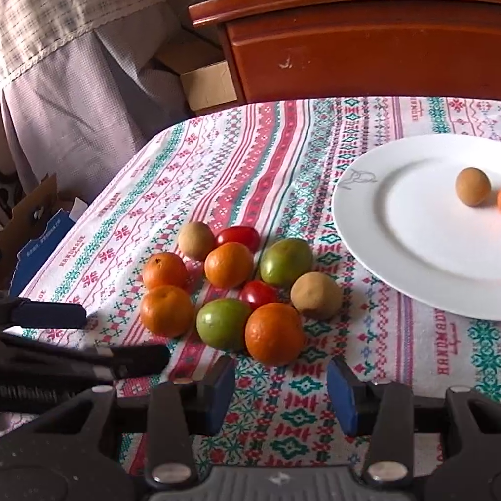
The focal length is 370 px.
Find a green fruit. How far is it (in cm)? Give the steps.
Location: (222, 320)
Endpoints: (217, 349), (226, 298)
Apparent span = sqrt((226 - 217)^2 + (349 - 298)^2) = 52 px
Actual span ≈ 2.8 cm
Depth = focal length * actual span / apparent span = 370 * 2.8 / 52 = 19.9 cm
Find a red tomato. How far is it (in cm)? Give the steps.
Location: (244, 235)
Endpoints: (219, 233), (260, 241)
Apparent span = sqrt((260 - 219)^2 + (241 - 233)^2) = 42 px
Actual span ≈ 2.9 cm
Depth = focal length * actual span / apparent span = 370 * 2.9 / 42 = 25.5 cm
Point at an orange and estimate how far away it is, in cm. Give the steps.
Location: (274, 328)
Endpoints: (265, 304), (282, 365)
Apparent span = sqrt((282 - 265)^2 + (365 - 304)^2) = 63 px
Actual span ≈ 3.1 cm
Depth = focal length * actual span / apparent span = 370 * 3.1 / 63 = 18.2 cm
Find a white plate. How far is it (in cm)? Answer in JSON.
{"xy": [449, 255], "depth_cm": 21.1}
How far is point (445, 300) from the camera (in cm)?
18.0
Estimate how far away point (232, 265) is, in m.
0.224
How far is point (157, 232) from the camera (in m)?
0.296
